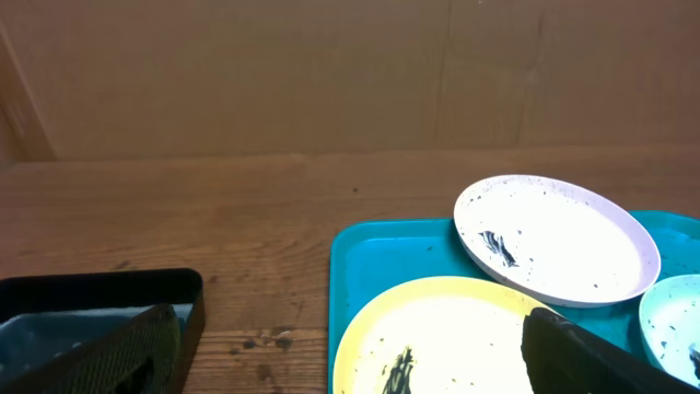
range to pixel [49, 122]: 0.58 meters
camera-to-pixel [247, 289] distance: 0.34 meters
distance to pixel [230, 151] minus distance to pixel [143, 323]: 0.54 meters
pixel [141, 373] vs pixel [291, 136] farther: pixel [291, 136]
